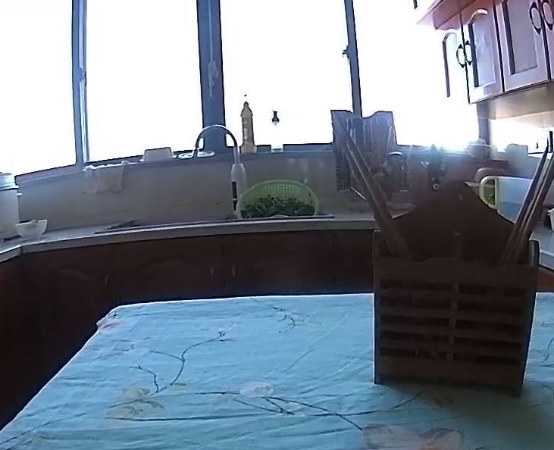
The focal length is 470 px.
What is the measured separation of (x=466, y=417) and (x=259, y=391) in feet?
0.610

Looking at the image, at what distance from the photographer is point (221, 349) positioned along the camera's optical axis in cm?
52.7

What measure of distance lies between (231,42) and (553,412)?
2.033 m

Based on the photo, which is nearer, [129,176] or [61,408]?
[61,408]

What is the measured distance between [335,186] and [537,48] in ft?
3.196

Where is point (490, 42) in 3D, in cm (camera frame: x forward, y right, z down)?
(173.6, 87.0, -80.7)

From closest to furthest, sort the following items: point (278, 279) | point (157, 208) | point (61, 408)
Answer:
1. point (61, 408)
2. point (278, 279)
3. point (157, 208)

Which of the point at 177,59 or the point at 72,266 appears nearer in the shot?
the point at 72,266

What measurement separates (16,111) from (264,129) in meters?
1.234

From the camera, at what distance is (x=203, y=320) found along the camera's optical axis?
2.100 ft

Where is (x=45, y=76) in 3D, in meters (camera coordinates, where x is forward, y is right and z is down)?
(2.086, -1.101, -0.803)

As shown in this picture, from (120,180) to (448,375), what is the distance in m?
1.807

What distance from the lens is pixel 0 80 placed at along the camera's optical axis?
2.078 m

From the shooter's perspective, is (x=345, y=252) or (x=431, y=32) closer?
(x=345, y=252)

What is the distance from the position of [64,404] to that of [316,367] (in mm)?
253

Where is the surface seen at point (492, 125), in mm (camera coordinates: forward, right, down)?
(2001, 977, -506)

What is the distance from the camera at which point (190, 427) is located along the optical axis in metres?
0.344

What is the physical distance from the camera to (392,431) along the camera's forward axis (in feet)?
1.051

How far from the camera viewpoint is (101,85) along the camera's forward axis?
208.6 centimetres

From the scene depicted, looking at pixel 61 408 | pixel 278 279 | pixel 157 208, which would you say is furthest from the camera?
pixel 157 208

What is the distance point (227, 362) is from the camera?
484mm

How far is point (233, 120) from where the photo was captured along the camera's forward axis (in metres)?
2.069

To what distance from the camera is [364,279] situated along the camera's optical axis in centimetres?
144.5
